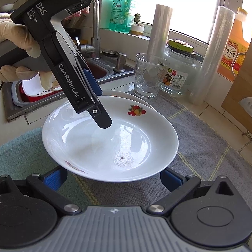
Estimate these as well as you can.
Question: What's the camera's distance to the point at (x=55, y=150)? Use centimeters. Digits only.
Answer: 12.3

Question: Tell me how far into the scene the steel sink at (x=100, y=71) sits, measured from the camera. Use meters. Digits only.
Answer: 0.458

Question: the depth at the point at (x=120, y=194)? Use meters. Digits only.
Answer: 0.176

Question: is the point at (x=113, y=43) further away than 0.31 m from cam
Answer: yes

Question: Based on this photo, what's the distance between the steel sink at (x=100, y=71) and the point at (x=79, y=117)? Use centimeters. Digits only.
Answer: 32.9

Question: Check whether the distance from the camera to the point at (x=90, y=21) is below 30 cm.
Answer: no

